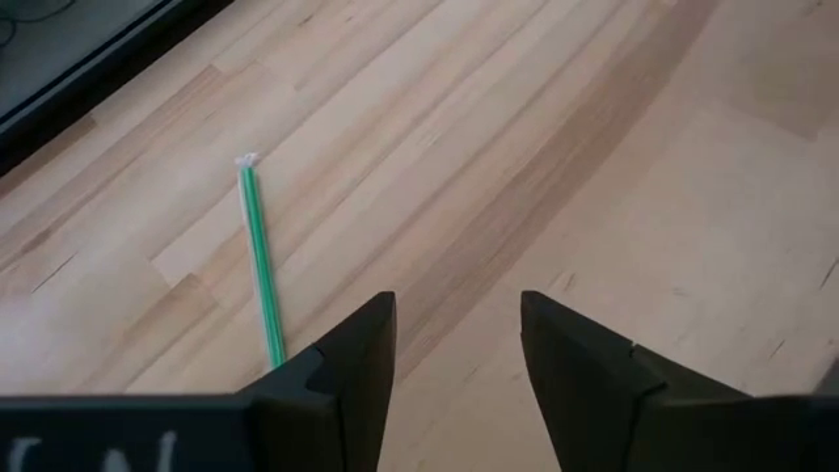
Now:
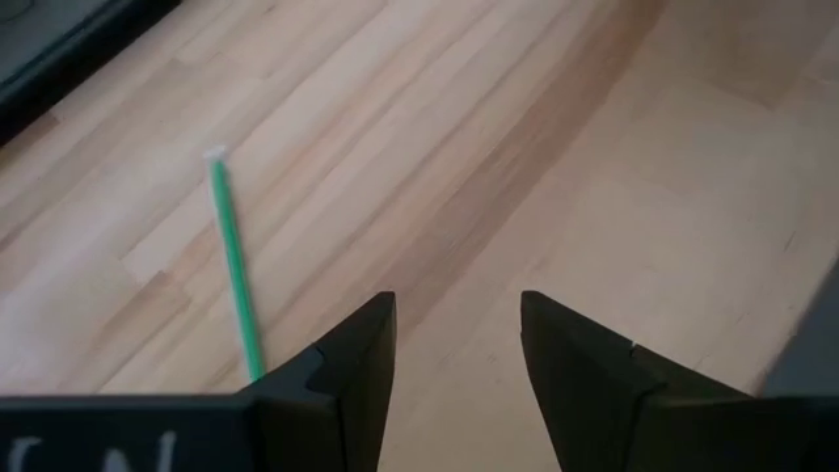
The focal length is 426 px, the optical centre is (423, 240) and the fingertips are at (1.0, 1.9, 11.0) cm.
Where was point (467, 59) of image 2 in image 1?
[501, 75]
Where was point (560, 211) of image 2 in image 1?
[590, 231]
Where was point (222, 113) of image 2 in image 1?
[255, 121]
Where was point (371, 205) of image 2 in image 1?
[401, 216]
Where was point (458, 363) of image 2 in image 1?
[479, 381]
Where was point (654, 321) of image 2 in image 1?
[686, 346]
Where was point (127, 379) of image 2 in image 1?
[152, 380]
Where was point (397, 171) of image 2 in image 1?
[428, 183]
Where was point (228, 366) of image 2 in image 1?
[254, 371]
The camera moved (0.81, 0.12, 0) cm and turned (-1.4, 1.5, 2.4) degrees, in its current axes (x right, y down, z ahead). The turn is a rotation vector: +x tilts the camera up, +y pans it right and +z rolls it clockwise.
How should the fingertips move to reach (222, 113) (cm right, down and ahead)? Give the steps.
In image 1: (255, 121)
Lens distortion: small
Corrected for the turn = (255, 121) rotated by (1.4, -1.5, -2.4) degrees = (236, 116)
Disparity in x = 236 - 222 = 14 px
Pixels from centre = 236 - 423 = -187 px
Depth = (focal length * move right - pixels from centre * move ahead) / disparity = (426 * 0.81 - (-187) * 0) / 14 = (345.06 - 0) / 14 = 345.06 / 14 = 24.6 cm
Right of the camera = (x - centre x) * depth / focal length = (222 - 423) * 24.6 / 426 = -11.6 cm
Down from the camera = (y - centre y) * depth / focal length = (113 - 240) * 24.6 / 426 = -7.3 cm
From the fingertips = (right, down, depth) - fingertips = (-11.6, -7.3, 24.6) - (1.0, 1.9, 11.0) = (-12.6, -9.2, 13.6) cm
Between the fingers? no
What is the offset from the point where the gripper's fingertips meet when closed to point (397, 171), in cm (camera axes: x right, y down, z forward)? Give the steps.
In image 1: (428, 183)
Lens distortion: small
Corrected for the turn = (428, 183) rotated by (1.4, -1.5, -2.4) degrees = (414, 172)
Disparity in x = 414 - 397 = 17 px
Pixels from centre = 414 - 423 = -9 px
Depth = (focal length * move right - pixels from centre * move ahead) / disparity = (426 * 0.81 - (-9) * 0) / 17 = (345.06 - 0) / 17 = 345.06 / 17 = 20.3 cm
Right of the camera = (x - centre x) * depth / focal length = (397 - 423) * 20.3 / 426 = -1.2 cm
Down from the camera = (y - centre y) * depth / focal length = (171 - 240) * 20.3 / 426 = -3.3 cm
From the fingertips = (right, down, depth) - fingertips = (-1.2, -3.3, 20.3) - (1.0, 1.9, 11.0) = (-2.2, -5.2, 9.3) cm
Between the fingers? no
